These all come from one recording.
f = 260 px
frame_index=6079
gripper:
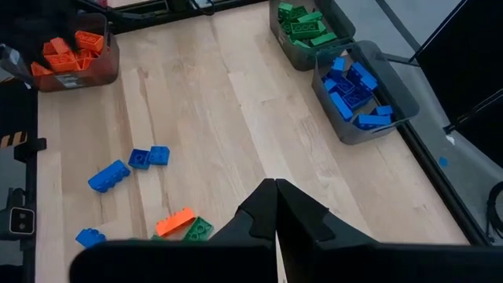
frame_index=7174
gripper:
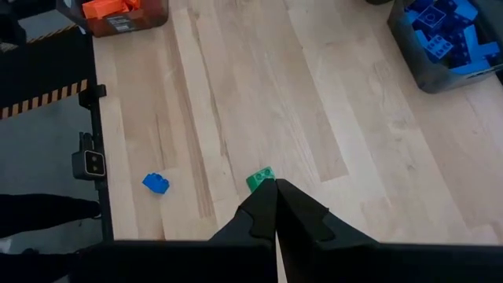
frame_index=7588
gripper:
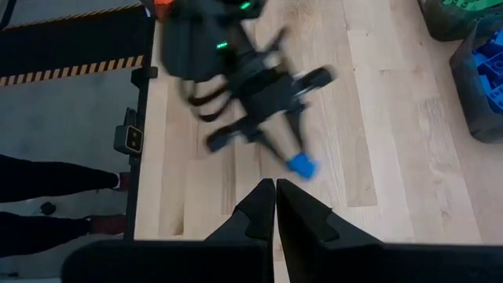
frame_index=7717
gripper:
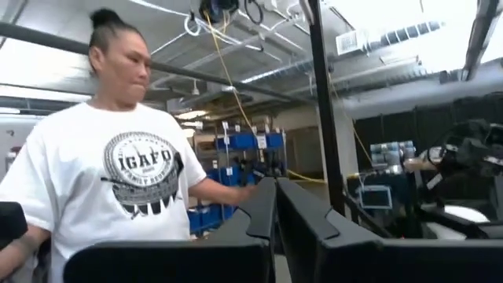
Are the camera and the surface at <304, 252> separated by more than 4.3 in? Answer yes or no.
No
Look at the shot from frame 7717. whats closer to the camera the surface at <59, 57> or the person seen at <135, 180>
Should be the person seen at <135, 180>.
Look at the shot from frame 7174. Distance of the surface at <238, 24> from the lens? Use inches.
Maybe 20.7 in.
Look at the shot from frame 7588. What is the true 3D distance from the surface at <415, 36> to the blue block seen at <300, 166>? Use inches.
About 15.4 in, straight-line.
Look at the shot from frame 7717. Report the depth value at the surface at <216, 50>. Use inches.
147.8 in or so.
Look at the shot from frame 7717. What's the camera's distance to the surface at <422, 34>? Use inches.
Roughly 124.3 in.
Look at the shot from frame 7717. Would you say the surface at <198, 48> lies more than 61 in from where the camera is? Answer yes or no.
Yes
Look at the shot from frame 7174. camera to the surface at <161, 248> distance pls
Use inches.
The depth is 1.3 in.
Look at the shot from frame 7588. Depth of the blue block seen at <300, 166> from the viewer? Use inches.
Its depth is about 12.9 in.
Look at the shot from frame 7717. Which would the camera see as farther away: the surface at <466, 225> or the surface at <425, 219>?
The surface at <425, 219> is more distant.
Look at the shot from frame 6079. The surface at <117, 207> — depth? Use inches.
Looks like 18.2 in.
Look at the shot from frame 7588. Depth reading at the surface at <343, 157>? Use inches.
Maybe 17.5 in.
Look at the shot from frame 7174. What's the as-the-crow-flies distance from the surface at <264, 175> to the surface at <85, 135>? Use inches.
approx 13.4 in
